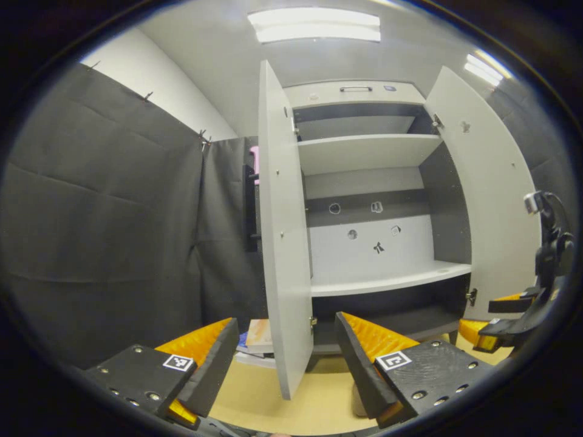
The distance from the camera to the shoe cabinet seen at (371, 182) is 0.77 m.
Looking at the spot at (341, 186) and the spot at (237, 222), the camera sits closer to the spot at (341, 186).
The camera is separated from the spot at (387, 250) by 0.71 m.
From the shoe cabinet seen at (371, 182) to the spot at (341, 186) it is 0.14 m.
